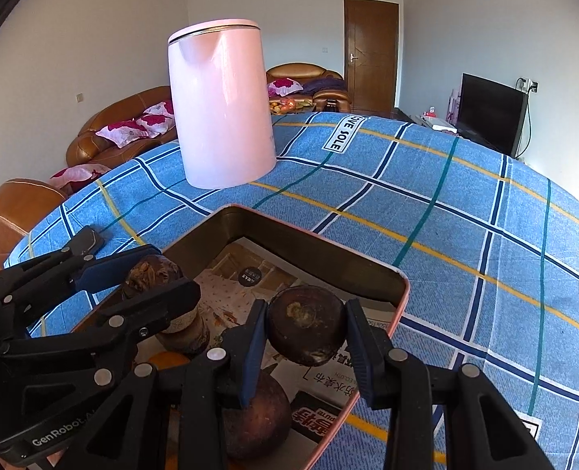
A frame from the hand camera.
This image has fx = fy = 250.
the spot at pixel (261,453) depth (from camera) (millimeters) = 78
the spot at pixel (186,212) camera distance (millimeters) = 273
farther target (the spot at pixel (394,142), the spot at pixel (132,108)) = spot at pixel (132,108)
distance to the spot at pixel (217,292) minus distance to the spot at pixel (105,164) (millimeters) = -1291
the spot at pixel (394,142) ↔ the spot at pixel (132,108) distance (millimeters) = 2871
